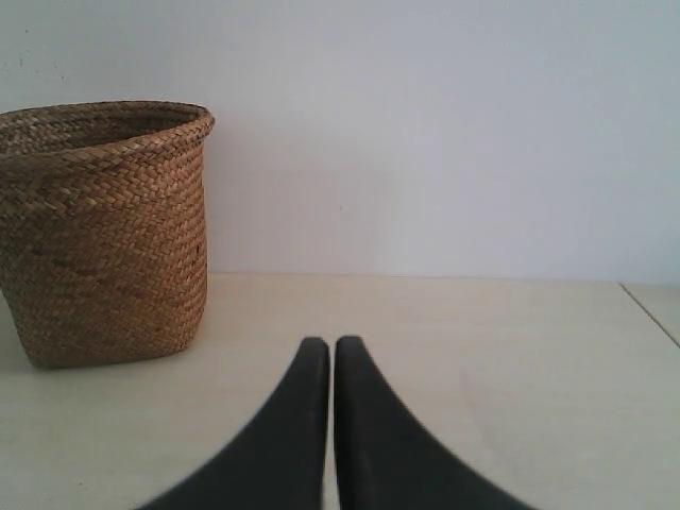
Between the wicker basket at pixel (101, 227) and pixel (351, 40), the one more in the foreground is the wicker basket at pixel (101, 227).
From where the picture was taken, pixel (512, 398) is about four hundred ninety-eight millimetres away.
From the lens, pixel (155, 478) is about four hundred thirteen millimetres away.
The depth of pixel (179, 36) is five hundred ninety-eight millimetres.
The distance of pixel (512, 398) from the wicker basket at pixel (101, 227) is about four hundred six millimetres.
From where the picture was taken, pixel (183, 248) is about five hundred twenty millimetres away.
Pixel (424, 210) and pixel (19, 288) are four hundred fifty-four millimetres apart.
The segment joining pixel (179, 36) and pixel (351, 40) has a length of one hundred ninety-five millimetres.
